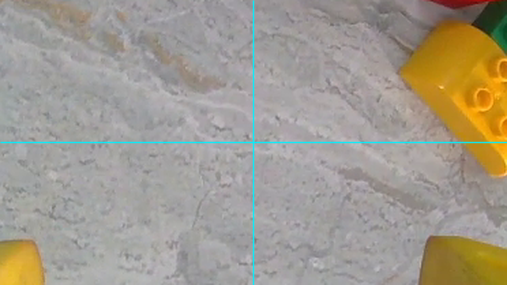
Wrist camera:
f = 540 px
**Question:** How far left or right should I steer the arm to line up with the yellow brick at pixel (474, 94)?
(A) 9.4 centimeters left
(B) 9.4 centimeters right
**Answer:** B

